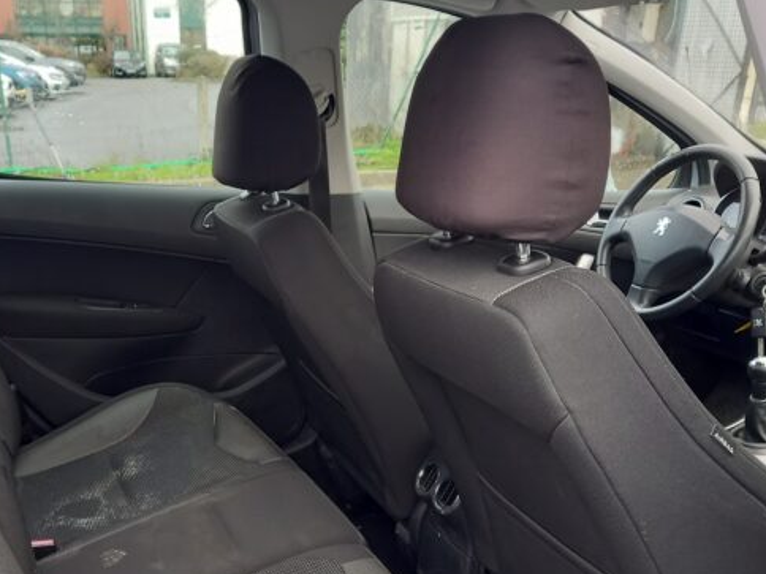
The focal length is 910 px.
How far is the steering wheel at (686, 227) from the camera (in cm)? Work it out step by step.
Edge pixels: (754, 168), (626, 297)
Actual size ≈ 37.4 cm
Size in pixels = sqrt((754 - 626)^2 + (297 - 168)^2) = 182 px
Depth = focal length * actual size / size in pixels = 910 * 37.4 / 182 = 187.0 cm
